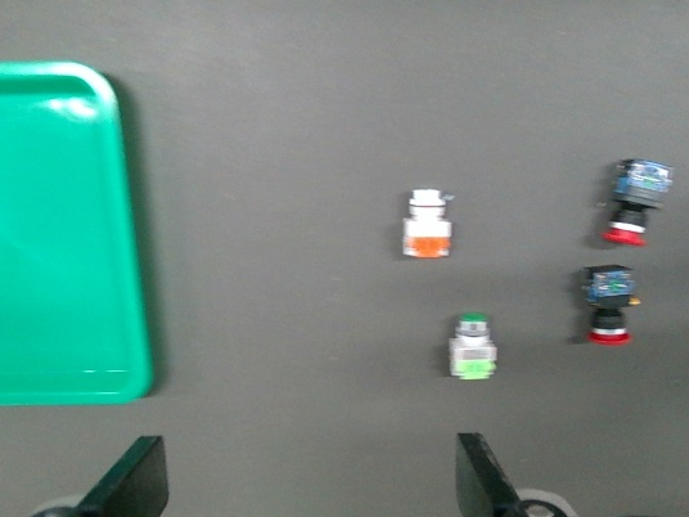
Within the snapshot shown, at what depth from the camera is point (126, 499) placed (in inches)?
4.76

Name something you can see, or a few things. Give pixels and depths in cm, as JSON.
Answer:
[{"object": "green tray", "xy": [32, 235], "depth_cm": 50.2}]

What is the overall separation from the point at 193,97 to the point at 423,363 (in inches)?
13.81

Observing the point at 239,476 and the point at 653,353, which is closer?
the point at 653,353

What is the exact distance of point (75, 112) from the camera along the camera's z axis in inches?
18.71

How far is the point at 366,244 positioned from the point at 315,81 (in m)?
0.16

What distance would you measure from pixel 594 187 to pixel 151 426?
530 millimetres

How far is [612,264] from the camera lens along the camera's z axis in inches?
19.68

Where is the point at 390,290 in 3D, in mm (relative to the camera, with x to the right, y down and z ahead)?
(47, 33, 510)

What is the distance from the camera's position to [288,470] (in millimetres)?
556

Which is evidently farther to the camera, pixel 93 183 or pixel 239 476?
pixel 239 476

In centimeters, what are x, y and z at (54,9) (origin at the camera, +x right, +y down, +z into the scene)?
(-26.3, -22.6, 45.8)

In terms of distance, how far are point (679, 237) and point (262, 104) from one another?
428mm

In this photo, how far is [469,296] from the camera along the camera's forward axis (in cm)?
51.0

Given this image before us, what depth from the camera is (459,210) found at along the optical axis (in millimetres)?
491

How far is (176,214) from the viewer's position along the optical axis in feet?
1.63

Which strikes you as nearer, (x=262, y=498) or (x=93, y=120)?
(x=93, y=120)

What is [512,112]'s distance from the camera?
47.1 cm
